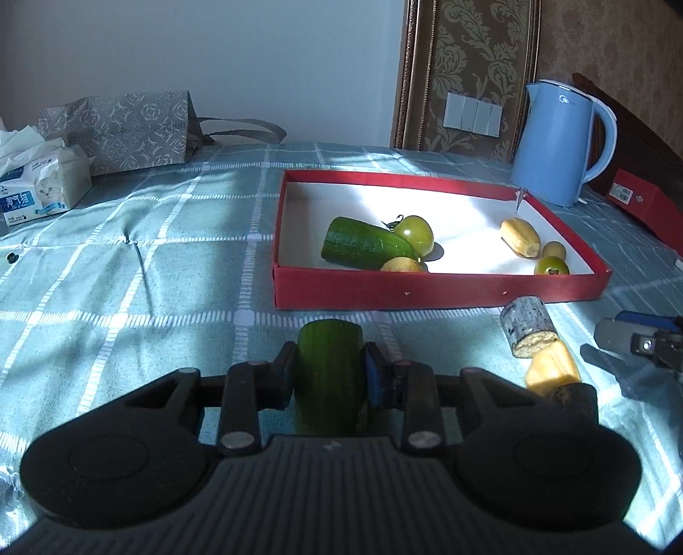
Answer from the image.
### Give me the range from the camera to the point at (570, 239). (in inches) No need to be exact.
about 12 inches

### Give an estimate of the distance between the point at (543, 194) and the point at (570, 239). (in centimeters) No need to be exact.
about 26 centimeters

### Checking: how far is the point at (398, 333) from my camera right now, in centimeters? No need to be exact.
about 20 centimeters

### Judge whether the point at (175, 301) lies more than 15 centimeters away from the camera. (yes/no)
yes

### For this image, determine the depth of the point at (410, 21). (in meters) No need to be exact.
about 0.52 meters

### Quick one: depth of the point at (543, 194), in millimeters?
about 496 millimeters

